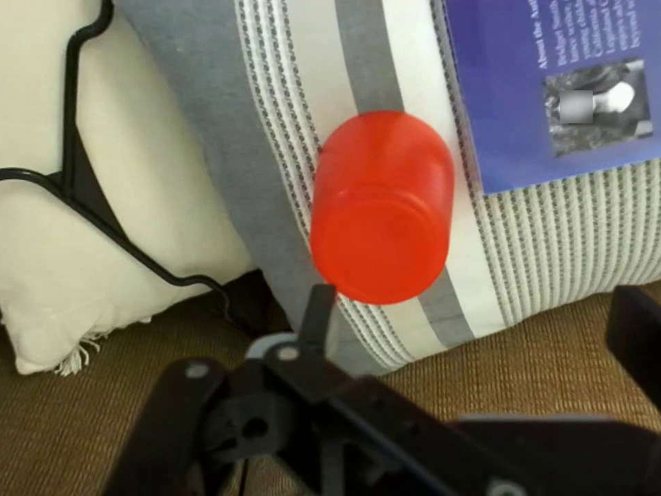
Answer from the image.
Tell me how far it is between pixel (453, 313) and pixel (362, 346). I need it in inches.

About 2.7 inches.

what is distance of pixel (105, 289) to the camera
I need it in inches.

About 14.6 inches.

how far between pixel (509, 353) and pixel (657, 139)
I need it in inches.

About 7.8 inches.

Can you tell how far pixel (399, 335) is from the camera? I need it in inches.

About 13.5 inches.

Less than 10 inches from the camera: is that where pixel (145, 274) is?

No.

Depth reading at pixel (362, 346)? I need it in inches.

About 13.9 inches.

